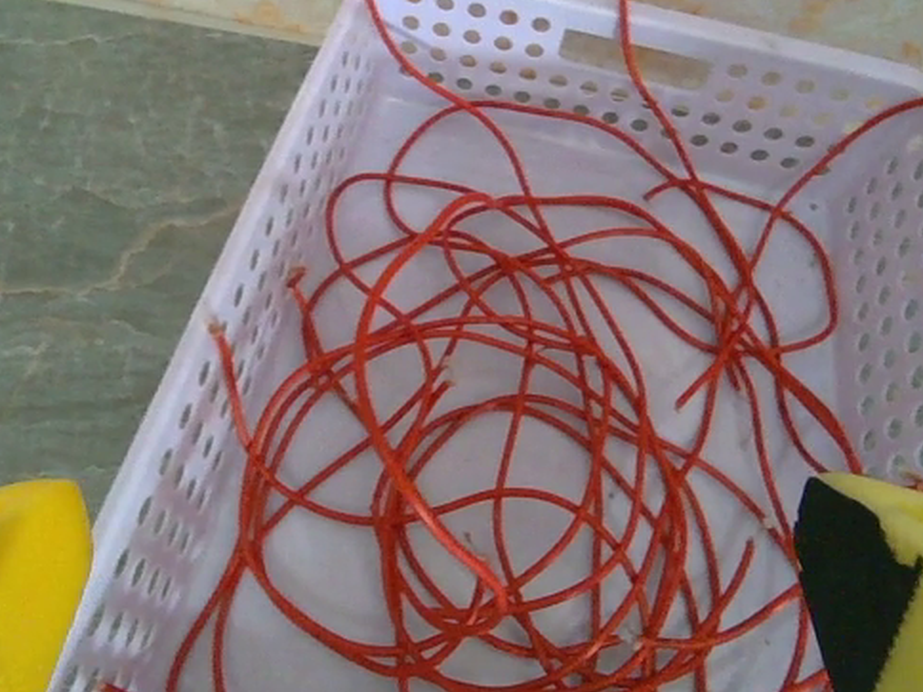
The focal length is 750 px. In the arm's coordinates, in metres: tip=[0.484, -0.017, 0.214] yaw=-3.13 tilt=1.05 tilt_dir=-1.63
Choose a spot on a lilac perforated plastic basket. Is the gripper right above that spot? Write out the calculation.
Lilac perforated plastic basket: at (266, 281)
Where the gripper would land: (373, 657)
Error right in the image ≈ -0.047 m
Error up in the image ≈ 0.119 m
Image right, in the arm's axes = (cos(yaw), sin(yaw)) = (cos(-3.13), sin(-3.13)) = (-1.000, -0.012)
Image up, in the arm's axes = (-sin(yaw), cos(yaw)) = (0.012, -1.000)
Move = error right × image right + error up × image up = -0.047 × (-1.000, -0.012) + 0.119 × (0.012, -1.000) = (0.048, -0.118) m
Target = tip + move = (0.484, -0.017) + (0.048, -0.118) = (0.532, -0.135) m
Distance to move = √(0.048² + (-0.118)²) = 0.127 m
Lined up (within 0.02 m)? 0.127 ≥ 0.02, so no
